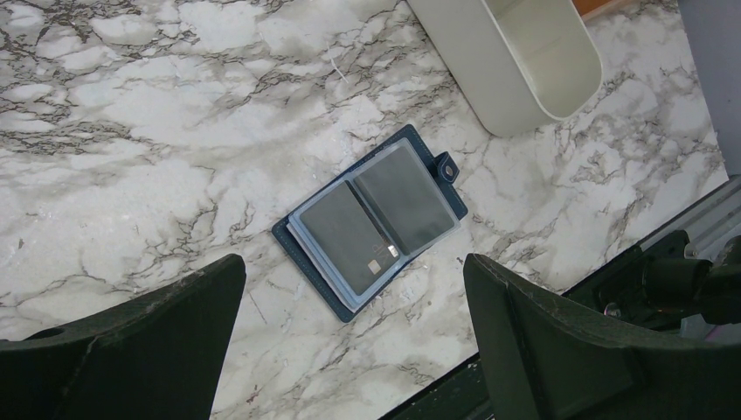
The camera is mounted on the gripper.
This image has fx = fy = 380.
Projected onto the approach axis, the distance from the fingertips to the grey credit card at [361, 253] comes to 0.10 meters.
